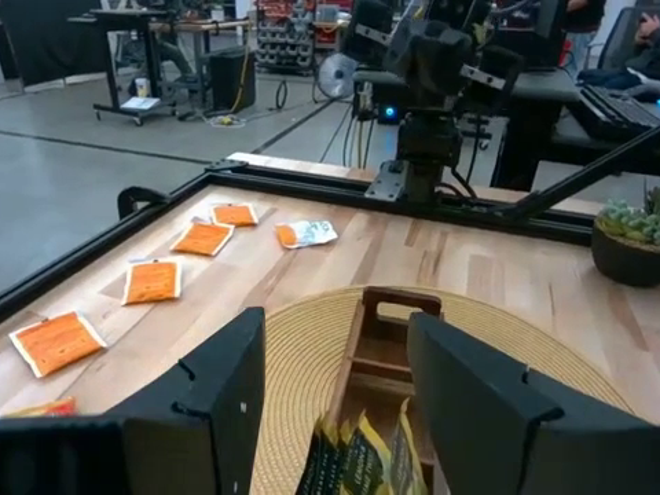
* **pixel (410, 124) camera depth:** 25.3 inches
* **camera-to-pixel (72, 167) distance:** 120.4 inches
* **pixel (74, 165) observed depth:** 121.5 inches
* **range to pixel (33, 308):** 18.2 inches
